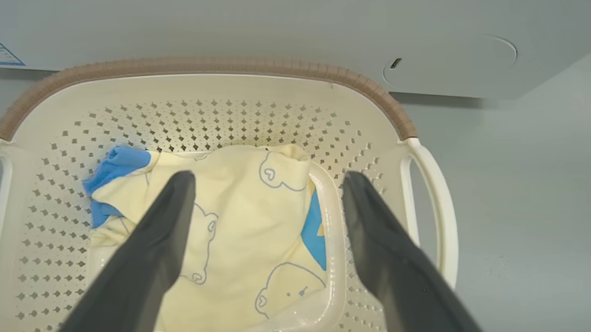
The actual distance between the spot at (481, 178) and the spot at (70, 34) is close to 0.444 metres.
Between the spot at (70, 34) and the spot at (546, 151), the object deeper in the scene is the spot at (546, 151).
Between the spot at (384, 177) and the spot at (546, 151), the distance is 0.292 metres.
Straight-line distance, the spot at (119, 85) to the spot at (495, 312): 0.415 metres.
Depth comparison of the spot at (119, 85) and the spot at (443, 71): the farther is the spot at (443, 71).
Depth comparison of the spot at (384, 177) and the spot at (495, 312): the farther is the spot at (495, 312).
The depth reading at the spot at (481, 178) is 0.446 metres.
